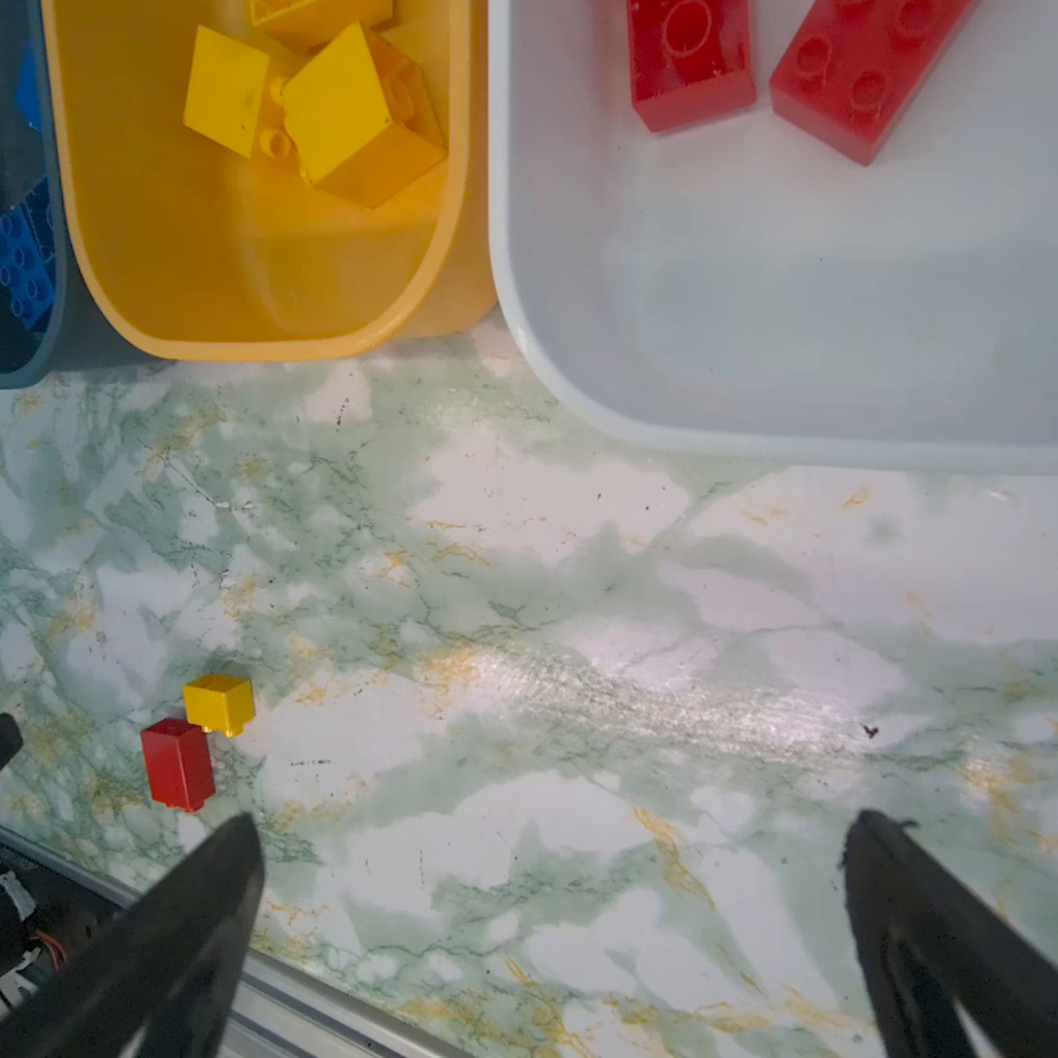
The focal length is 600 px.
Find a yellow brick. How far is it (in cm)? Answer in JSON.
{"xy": [361, 120], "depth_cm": 19.3}
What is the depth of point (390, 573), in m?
0.261
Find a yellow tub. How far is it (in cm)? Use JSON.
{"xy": [234, 266], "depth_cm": 25.7}
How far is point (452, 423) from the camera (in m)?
0.238
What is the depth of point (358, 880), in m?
0.298
